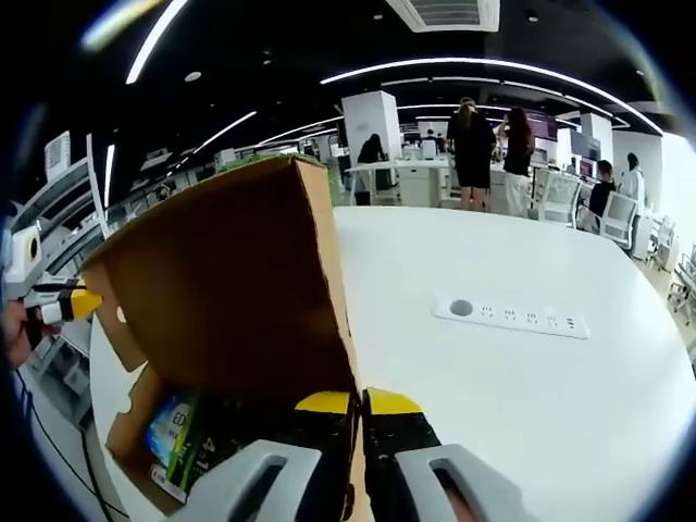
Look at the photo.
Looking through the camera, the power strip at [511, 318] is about 31.1 centimeters away.
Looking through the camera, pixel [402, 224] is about 72.8 centimeters away.
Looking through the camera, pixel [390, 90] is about 412.5 centimeters away.
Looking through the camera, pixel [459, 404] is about 21.8 centimeters away.
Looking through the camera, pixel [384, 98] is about 406.2 centimeters away.
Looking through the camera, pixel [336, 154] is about 515.7 centimeters away.
